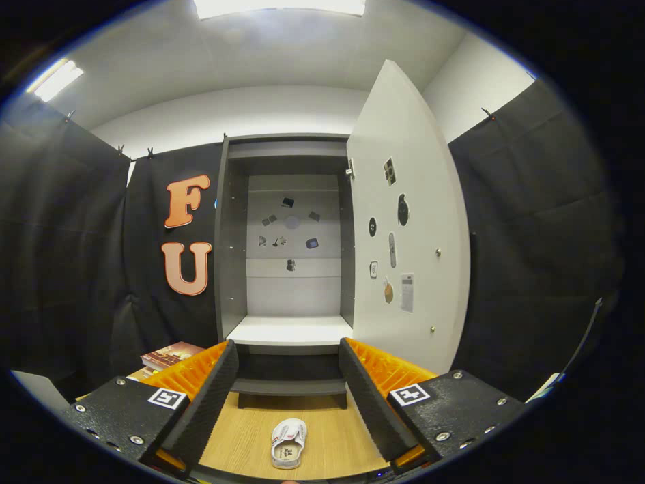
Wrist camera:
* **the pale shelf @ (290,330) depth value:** 24 inches
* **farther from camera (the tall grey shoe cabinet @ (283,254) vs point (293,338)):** The tall grey shoe cabinet @ (283,254)
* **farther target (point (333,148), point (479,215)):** Point (479,215)
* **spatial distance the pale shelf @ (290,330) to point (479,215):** 39 inches
